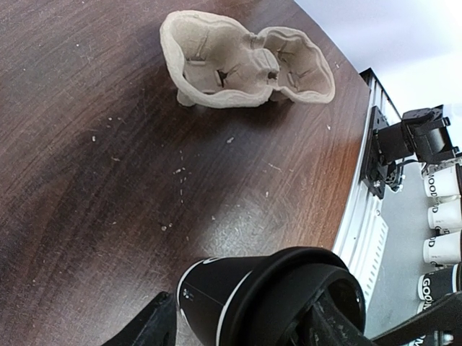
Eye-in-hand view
In the end effector frame, the vertical misalignment between the approach axis and the black cup at x=241, y=300 is 1.1 cm up.
